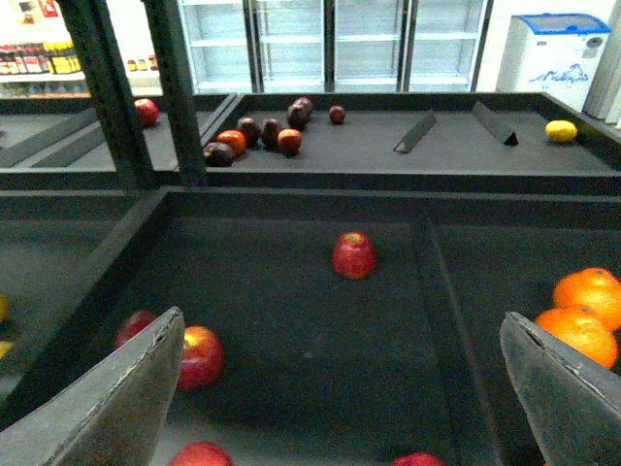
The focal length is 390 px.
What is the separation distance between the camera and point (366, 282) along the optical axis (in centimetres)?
72.4

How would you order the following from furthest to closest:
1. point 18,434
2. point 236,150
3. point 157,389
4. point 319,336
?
point 236,150 → point 319,336 → point 157,389 → point 18,434

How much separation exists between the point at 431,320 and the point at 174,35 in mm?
709

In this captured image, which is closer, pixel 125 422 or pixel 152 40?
pixel 125 422

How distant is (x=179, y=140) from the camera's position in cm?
87.1

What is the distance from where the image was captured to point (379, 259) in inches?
30.61

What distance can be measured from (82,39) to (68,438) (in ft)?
2.82

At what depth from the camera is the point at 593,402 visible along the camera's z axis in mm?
71

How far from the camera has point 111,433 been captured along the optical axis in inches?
2.73

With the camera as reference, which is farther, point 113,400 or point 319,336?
point 319,336

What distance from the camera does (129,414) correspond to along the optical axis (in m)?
0.07

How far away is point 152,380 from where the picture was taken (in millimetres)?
82

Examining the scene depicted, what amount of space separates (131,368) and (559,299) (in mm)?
669

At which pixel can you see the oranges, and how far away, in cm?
(587, 292), 55.7 cm

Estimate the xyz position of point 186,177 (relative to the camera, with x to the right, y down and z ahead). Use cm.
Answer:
(-29.4, -14.3, 91.3)

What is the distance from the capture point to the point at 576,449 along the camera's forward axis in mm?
76

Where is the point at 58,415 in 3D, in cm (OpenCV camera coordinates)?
(-4.2, 3.0, 6.4)

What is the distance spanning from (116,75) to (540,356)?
2.975 ft
